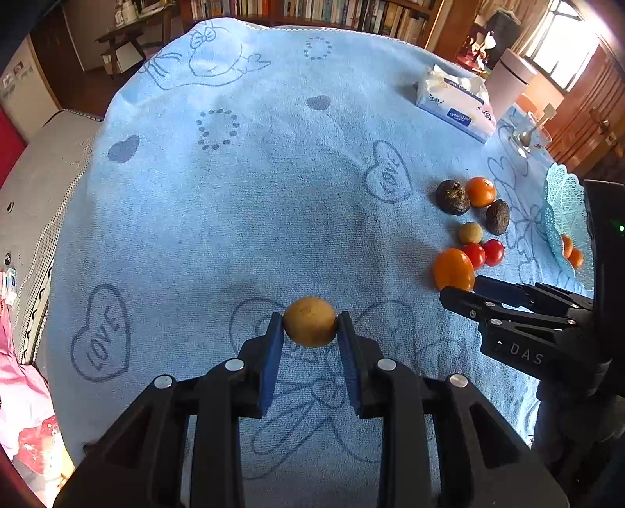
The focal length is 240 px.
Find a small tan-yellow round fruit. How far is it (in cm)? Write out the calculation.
Position in the image: (309, 321)
Edge pixels: (283, 321), (336, 321)
Size in the image = 336 - 283 = 53 px
True size ≈ 2.5 cm
Distance = focal length * true size / size in the image = 240 * 2.5 / 53 = 11.3 cm
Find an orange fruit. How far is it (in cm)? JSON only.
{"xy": [480, 189], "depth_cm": 20.7}
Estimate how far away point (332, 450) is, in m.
0.140
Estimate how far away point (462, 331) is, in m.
0.184
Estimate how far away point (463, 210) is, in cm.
20.8
